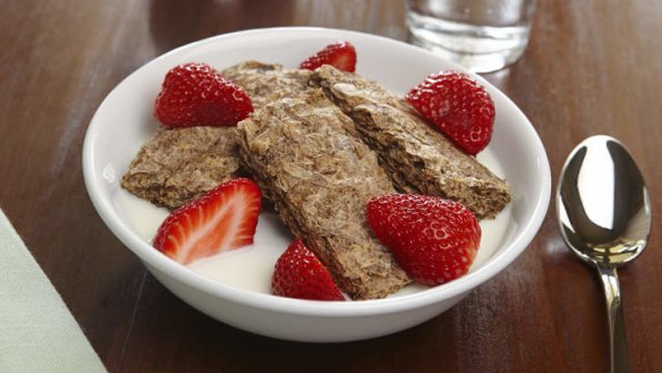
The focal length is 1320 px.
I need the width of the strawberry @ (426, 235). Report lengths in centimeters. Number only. 2.7
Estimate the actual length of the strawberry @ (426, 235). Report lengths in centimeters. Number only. 3.9
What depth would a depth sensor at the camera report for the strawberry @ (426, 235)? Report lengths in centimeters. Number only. 43.1
